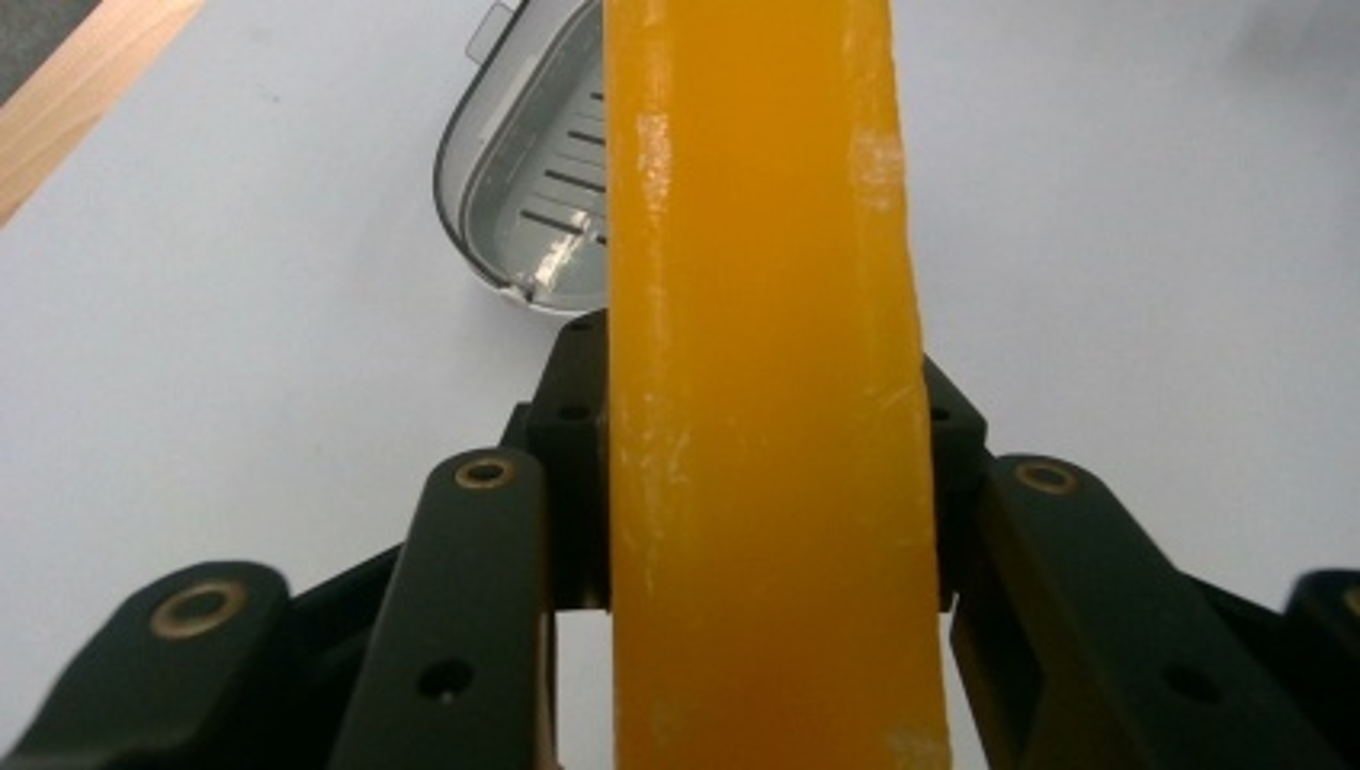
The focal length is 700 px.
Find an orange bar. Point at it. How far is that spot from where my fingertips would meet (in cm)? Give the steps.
Where the fingertips would meet: pixel (711, 355), depth ≈ 10.8 cm
Orange bar: pixel (777, 643), depth ≈ 7.1 cm
Forward = object depth - fingertip depth = 7.1 - 10.8 = -3.7 cm
Right of the fingertips ≈ 0.5 cm
Down from the fingertips ≈ 3.1 cm
Distance = √(forward² + right² + down²) = √((-3.7)² + 0.5² + 3.1²) = 4.9 cm
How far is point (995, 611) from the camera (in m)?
0.075
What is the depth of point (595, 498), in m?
0.085
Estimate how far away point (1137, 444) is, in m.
0.239
